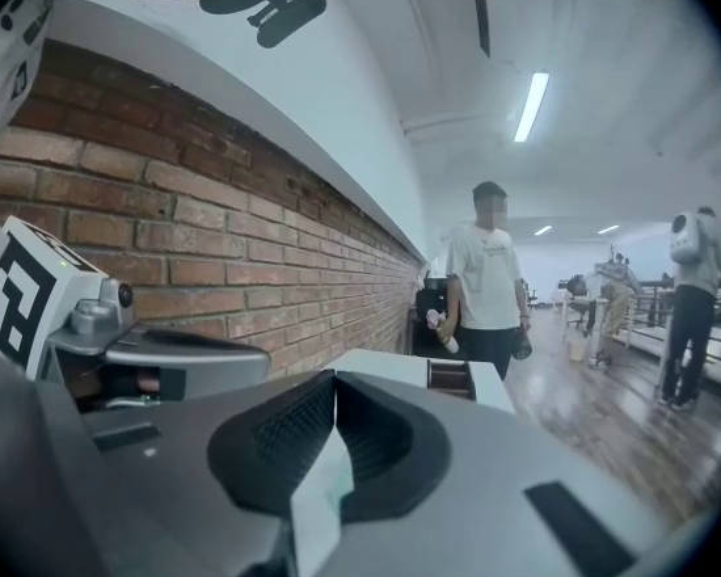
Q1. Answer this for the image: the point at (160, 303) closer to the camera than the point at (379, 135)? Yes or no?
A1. Yes

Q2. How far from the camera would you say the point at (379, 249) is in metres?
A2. 1.29

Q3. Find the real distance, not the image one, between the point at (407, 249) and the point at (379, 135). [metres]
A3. 1.37

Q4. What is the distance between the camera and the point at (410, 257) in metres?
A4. 2.35

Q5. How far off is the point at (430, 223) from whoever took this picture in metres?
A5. 3.29

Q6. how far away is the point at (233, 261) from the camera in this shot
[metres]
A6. 0.38

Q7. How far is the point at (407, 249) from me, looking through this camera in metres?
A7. 2.18

